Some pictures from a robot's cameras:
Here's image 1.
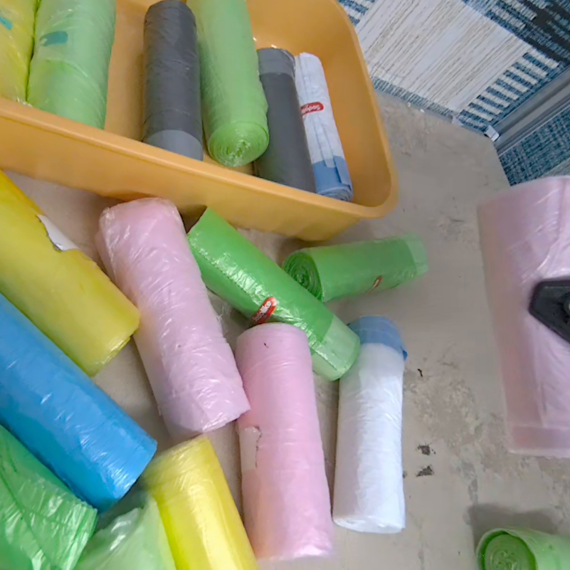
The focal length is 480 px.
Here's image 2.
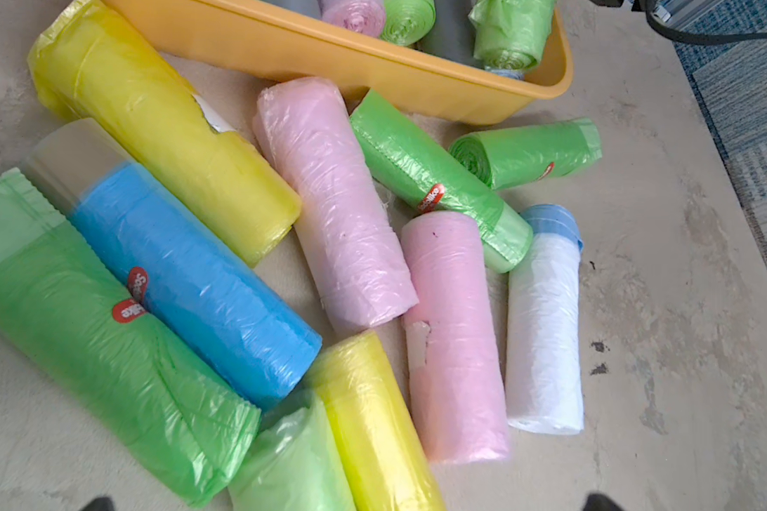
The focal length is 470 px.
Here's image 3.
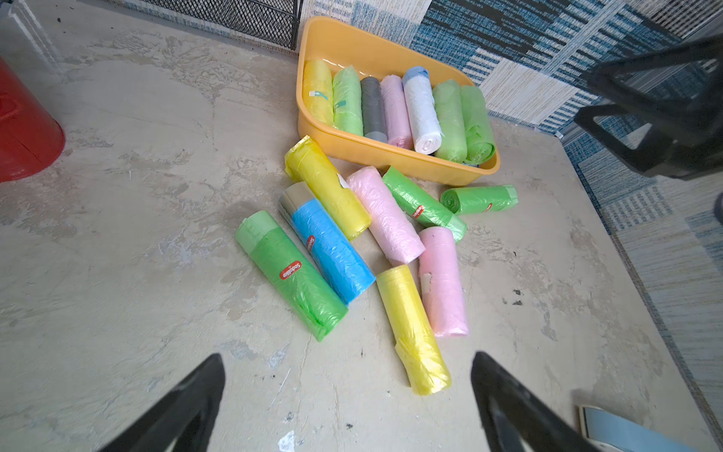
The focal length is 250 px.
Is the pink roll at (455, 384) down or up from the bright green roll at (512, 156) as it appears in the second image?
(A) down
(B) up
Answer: A
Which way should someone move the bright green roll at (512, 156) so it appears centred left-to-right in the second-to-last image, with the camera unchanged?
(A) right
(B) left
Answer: B
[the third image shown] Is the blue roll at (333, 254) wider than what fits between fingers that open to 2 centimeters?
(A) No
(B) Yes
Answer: B
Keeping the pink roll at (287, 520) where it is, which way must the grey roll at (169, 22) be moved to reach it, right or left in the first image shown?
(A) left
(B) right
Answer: B
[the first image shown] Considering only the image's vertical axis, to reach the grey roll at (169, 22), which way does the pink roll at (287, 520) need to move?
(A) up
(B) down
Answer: A
